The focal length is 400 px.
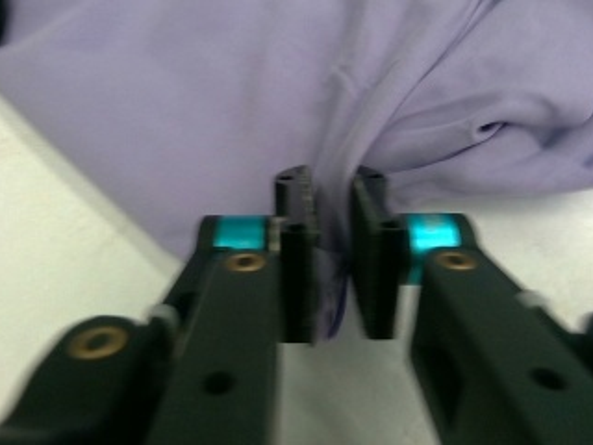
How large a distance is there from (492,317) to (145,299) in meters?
0.088

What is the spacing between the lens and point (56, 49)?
14.7 cm

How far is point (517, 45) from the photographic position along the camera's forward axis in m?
0.104

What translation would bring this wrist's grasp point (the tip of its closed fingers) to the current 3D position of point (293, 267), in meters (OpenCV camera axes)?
(-0.009, 0.002, -0.038)

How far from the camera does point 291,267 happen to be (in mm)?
75

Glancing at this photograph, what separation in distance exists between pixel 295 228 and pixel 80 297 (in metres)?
0.074

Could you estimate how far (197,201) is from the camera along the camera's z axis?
0.357 ft

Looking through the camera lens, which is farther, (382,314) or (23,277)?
(23,277)

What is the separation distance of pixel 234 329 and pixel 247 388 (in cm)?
1.0

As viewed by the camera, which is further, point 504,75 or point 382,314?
point 504,75

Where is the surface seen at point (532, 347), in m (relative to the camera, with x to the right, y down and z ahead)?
(0.029, 0.015, 0.049)

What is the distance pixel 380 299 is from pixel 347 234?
0.063 feet

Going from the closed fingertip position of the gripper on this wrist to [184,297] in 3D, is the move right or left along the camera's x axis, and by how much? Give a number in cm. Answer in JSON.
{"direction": "left", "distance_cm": 2.6}

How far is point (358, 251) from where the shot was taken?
0.273ft

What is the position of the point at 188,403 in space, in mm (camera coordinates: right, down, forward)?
(-12, 19, 43)

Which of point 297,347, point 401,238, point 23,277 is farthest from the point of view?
point 23,277

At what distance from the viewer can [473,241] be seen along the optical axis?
0.076 m

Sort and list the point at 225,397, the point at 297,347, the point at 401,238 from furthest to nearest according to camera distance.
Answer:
the point at 297,347 → the point at 401,238 → the point at 225,397

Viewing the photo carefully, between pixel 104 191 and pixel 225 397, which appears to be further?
pixel 104 191

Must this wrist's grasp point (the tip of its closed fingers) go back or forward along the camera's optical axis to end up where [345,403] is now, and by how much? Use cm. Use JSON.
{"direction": "back", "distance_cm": 1.9}

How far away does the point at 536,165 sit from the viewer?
0.098m

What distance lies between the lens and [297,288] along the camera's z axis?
0.075 meters

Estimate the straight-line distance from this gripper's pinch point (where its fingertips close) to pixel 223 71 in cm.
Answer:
6.4

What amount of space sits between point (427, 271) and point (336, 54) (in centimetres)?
7.8

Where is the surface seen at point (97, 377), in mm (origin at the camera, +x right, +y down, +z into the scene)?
(-24, 19, 48)

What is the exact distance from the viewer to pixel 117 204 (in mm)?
117

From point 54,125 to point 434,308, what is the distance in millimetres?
134
